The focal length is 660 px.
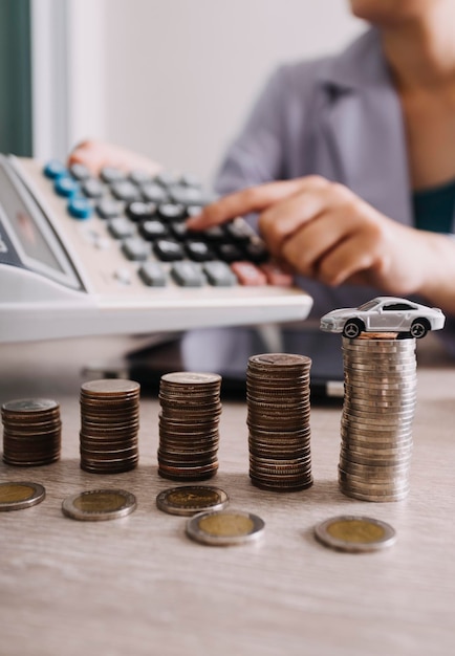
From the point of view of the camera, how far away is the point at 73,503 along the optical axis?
33cm

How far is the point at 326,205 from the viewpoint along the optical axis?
68 centimetres

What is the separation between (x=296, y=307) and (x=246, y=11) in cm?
109

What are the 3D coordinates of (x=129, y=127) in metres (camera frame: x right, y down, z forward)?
(-0.23, -0.47, 1.55)

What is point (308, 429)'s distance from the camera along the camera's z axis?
38 centimetres

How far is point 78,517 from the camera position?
32 cm

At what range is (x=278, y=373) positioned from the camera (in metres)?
0.37

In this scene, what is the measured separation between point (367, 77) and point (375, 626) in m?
1.07

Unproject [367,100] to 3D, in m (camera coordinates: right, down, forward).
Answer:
(0.24, -0.39, 1.12)

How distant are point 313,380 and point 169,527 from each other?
254mm

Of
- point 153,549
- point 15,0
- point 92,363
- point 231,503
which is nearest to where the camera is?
point 153,549

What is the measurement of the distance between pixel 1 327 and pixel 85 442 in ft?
0.42

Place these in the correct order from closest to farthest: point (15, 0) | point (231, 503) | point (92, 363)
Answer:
point (231, 503), point (92, 363), point (15, 0)

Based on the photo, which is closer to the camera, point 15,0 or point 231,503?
point 231,503

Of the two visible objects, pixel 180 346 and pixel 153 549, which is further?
pixel 180 346

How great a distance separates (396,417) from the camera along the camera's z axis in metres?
0.34

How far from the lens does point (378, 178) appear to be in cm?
109

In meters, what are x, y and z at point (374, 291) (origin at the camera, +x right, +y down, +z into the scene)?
(0.23, -0.06, 1.01)

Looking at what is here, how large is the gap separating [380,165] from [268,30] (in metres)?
0.58

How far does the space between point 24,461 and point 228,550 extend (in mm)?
173

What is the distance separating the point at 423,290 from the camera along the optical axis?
0.74 metres

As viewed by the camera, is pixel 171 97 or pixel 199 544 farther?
pixel 171 97

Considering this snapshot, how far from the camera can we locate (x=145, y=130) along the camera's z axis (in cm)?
155
